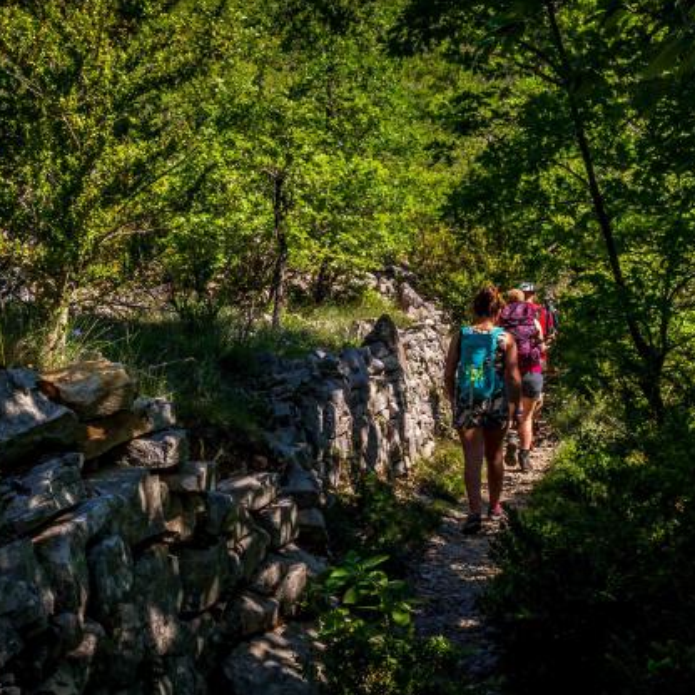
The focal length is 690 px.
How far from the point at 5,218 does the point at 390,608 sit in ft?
12.7

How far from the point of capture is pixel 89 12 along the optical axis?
5.37 metres

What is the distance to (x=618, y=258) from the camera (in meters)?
5.76

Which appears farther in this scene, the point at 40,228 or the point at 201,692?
the point at 40,228

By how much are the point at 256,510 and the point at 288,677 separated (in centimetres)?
115

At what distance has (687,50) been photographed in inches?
74.8

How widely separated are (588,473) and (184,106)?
4.49 meters

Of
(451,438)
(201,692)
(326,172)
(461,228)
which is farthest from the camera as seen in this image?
(451,438)

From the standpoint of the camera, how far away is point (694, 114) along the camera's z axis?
4179 mm

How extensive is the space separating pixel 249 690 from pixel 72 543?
1534 millimetres

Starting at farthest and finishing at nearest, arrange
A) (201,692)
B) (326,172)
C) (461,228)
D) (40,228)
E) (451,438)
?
(451,438) > (326,172) > (461,228) > (40,228) > (201,692)

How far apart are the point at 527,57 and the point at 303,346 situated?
3898 millimetres

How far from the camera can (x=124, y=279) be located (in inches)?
231

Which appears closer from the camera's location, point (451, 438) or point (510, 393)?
point (510, 393)

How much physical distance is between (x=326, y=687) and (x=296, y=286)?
7.58 meters

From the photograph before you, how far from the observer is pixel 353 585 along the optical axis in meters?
4.55

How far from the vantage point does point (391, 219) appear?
29.0 feet

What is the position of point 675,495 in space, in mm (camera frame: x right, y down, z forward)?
(1879, 834, 4130)

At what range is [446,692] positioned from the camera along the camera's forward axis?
392cm

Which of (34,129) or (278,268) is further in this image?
(278,268)

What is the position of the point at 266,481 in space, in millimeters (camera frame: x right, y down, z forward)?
(-603, 980, 5215)

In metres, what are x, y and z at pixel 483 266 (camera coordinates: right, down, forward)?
(2.80, -1.70, 14.29)

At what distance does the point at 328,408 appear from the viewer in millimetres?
6880
